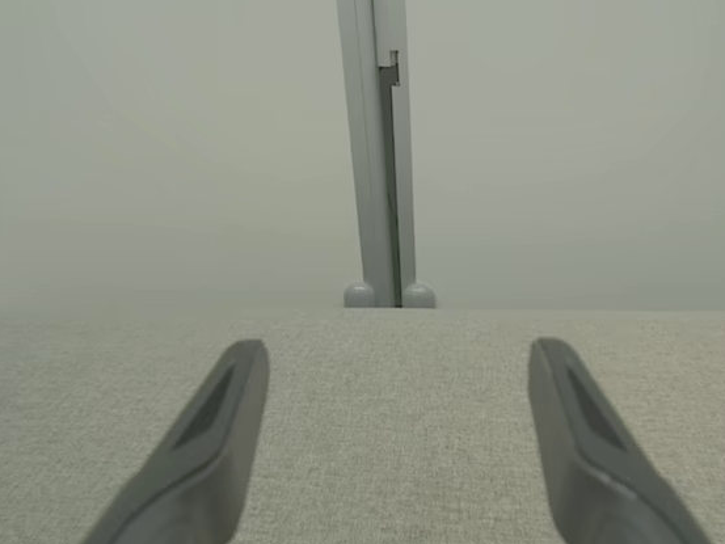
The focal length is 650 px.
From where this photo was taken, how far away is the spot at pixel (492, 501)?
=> Roughly 25.1 centimetres.
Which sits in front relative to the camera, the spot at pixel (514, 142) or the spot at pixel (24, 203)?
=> The spot at pixel (514, 142).
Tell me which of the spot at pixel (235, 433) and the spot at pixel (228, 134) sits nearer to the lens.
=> The spot at pixel (235, 433).
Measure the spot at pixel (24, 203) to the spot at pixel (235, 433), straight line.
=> Roughly 85.4 centimetres.
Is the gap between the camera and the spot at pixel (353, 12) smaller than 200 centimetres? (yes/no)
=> Yes.
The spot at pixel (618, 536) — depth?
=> Roughly 7.0 centimetres.
